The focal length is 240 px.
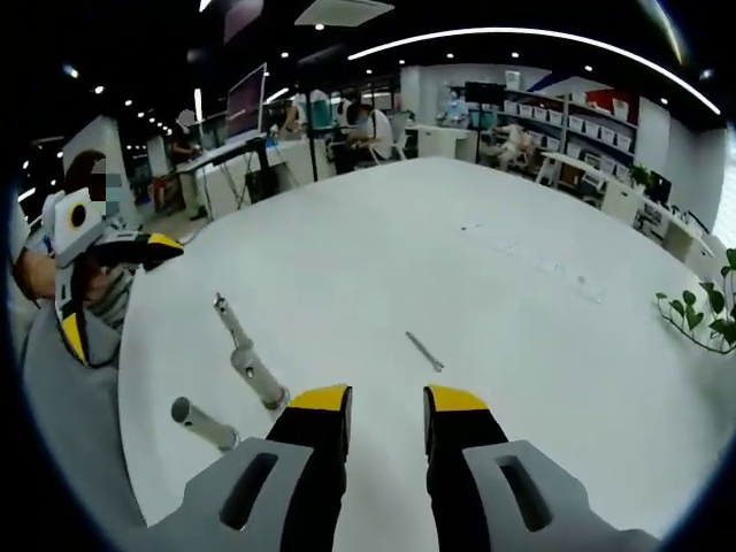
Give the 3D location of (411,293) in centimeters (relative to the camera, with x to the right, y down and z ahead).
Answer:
(3.5, 1.5, 27.6)

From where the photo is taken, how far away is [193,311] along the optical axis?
25.8cm

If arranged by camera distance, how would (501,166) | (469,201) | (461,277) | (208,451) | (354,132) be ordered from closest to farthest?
1. (208,451)
2. (461,277)
3. (469,201)
4. (354,132)
5. (501,166)

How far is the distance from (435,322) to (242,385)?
19.9cm

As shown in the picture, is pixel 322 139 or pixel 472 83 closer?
pixel 322 139

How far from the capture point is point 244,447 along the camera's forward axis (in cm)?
5.3

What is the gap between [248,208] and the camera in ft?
1.78

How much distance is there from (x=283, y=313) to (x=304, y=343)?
5.3cm

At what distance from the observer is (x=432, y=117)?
4676 mm

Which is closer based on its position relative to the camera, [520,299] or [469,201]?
[520,299]

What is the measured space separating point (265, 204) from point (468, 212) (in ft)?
1.61

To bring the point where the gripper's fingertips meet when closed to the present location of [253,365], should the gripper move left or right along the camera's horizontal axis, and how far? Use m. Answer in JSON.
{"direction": "left", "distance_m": 0.085}

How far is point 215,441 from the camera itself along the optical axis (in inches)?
4.57

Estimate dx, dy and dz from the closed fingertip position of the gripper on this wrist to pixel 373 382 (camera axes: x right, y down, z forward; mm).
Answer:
(-10, 23, 65)

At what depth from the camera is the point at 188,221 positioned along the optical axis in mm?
2597

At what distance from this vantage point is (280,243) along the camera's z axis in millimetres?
384

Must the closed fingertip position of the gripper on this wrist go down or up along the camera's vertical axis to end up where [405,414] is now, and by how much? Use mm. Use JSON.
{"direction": "down", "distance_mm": 41}

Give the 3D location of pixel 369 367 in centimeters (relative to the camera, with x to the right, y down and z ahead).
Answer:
(-0.9, 7.5, 20.3)

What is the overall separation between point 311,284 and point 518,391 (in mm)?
257

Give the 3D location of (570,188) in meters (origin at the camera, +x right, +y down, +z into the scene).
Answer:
(3.348, -1.633, 3.084)

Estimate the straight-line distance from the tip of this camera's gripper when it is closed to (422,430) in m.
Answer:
0.07

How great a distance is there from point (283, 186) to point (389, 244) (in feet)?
6.45

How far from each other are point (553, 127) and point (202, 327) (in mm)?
5403

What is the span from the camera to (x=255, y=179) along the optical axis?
6.228 feet

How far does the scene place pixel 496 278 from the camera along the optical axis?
293 millimetres

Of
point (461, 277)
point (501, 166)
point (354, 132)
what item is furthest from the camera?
point (501, 166)

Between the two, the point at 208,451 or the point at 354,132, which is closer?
the point at 208,451
